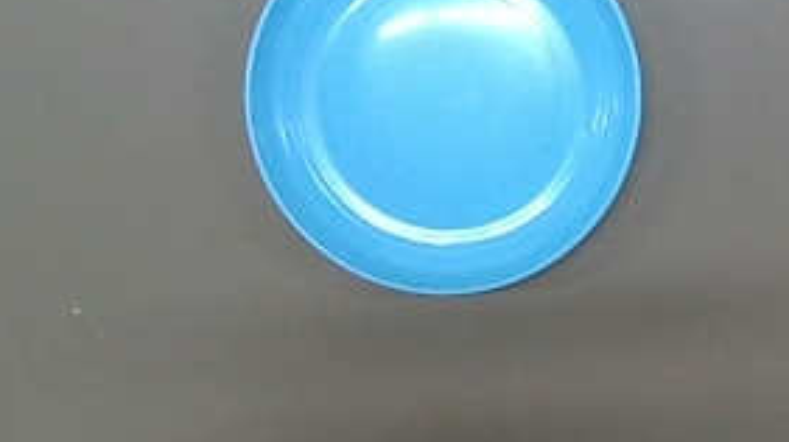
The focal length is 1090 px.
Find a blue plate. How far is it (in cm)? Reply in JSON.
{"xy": [446, 96], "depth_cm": 56.0}
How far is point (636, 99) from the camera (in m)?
0.543
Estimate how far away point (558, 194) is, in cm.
55.8
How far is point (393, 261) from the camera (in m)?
0.559
